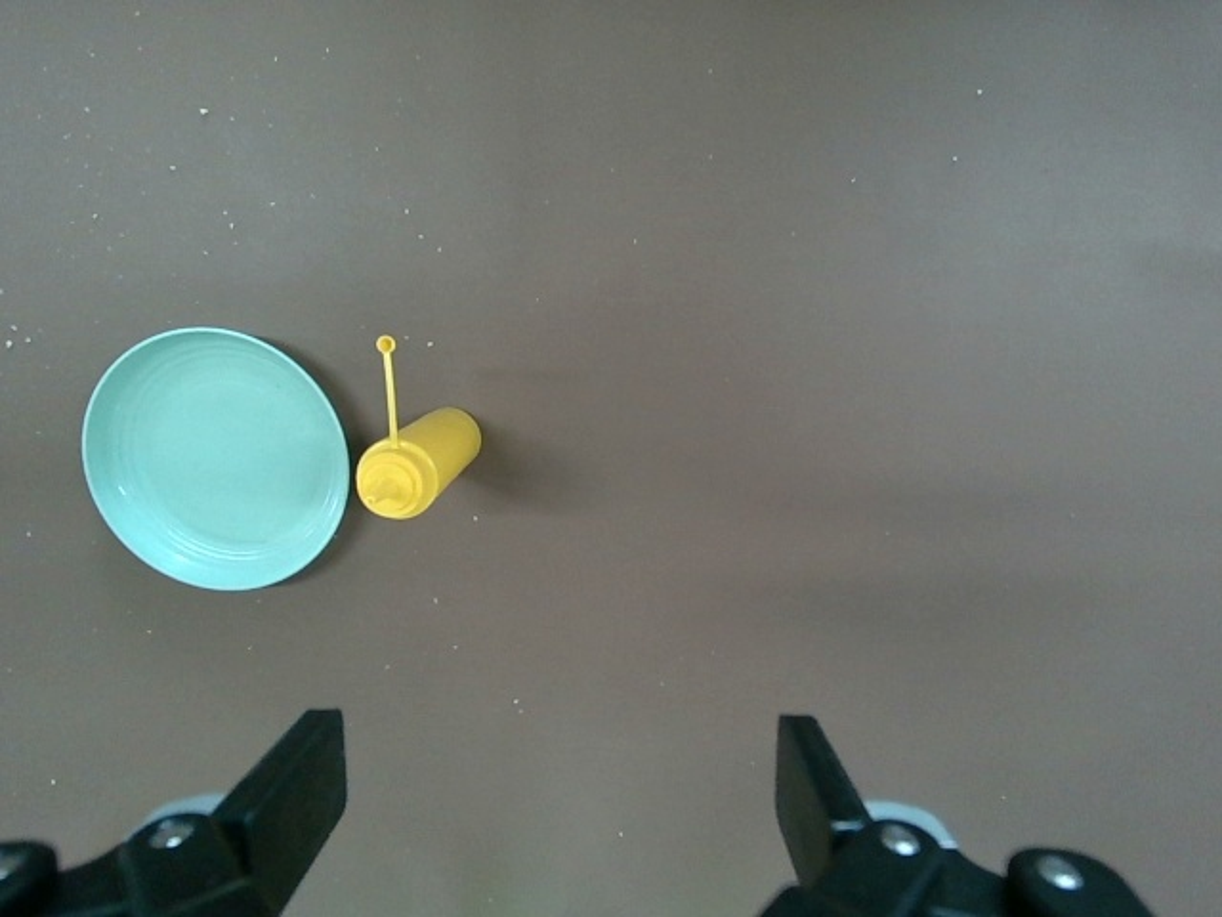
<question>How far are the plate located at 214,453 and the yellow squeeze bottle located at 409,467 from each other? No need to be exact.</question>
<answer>about 240 mm</answer>
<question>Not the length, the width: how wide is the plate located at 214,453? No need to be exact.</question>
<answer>about 196 mm</answer>
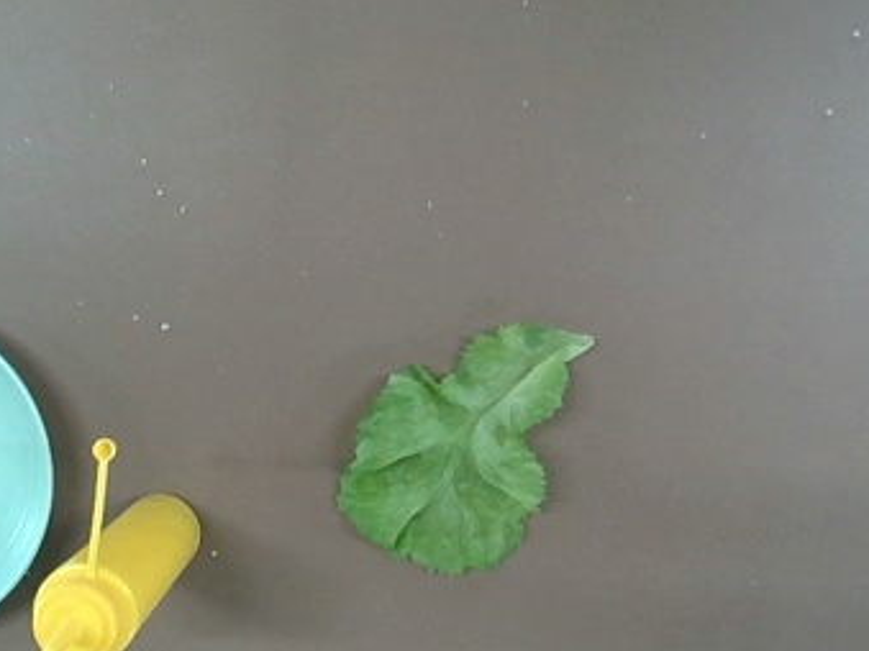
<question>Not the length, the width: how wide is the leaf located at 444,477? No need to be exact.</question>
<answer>about 103 mm</answer>
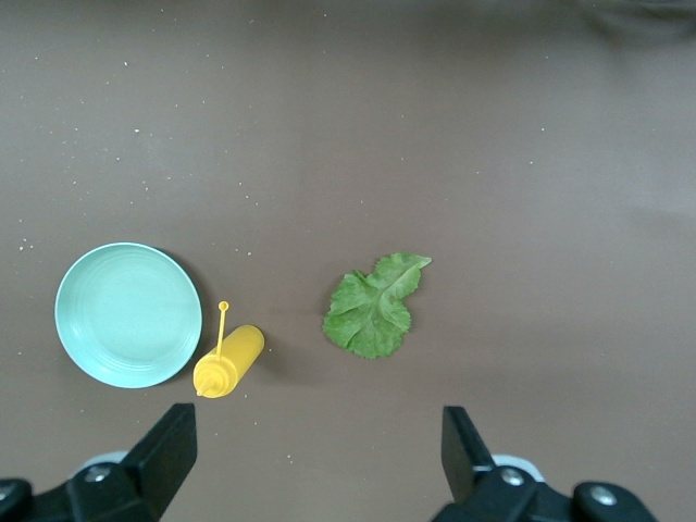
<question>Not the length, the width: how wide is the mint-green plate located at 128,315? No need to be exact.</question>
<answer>about 198 mm</answer>
